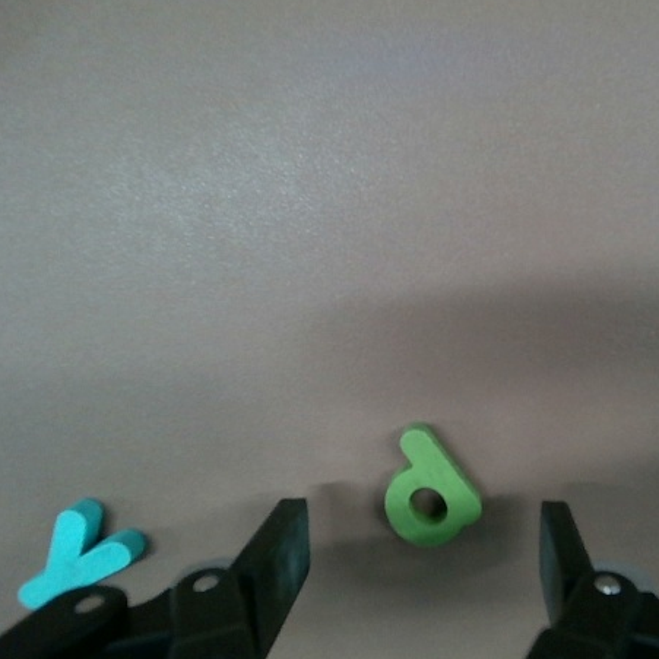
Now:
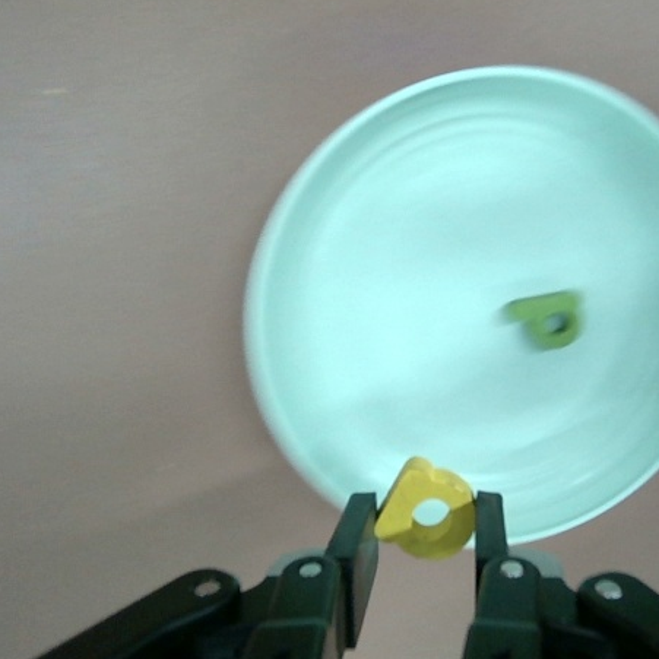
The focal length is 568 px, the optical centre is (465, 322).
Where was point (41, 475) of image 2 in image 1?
[470, 624]
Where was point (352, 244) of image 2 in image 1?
out of view
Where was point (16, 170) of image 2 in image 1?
[603, 225]
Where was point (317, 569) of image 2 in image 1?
on the gripper
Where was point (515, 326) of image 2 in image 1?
out of view
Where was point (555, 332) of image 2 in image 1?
out of view
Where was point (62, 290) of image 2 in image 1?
[596, 386]
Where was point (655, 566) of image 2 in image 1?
out of view
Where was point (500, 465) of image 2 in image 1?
out of view
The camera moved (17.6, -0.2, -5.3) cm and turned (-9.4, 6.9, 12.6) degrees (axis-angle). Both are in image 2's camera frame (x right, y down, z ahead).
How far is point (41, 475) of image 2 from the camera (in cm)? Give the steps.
Same point in image 1: (470, 624)
Lens distortion: small
With the camera's turn undone = (470, 624) rotated by (9.4, -6.9, -12.6) degrees = (455, 513)
Parallax in x = 455 - 41 = 414 px
Pixels from centre = 455 - 465 = -10 px
Depth = (focal length * move right - pixels from centre * move ahead) / parallax = (568 * 17.6 - (-10) * (-5.3)) / 414 = (9996.8 - 53) / 414 = 9943.8 / 414 = 24.0 cm
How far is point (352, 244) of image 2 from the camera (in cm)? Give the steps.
Same point in image 1: out of view, so can't triangulate
Depth by eye ≈ 22.7 cm
